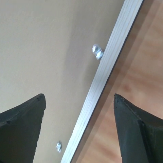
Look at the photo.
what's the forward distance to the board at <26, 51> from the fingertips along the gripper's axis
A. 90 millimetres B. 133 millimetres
A

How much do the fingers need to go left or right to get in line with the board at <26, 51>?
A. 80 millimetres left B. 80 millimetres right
A

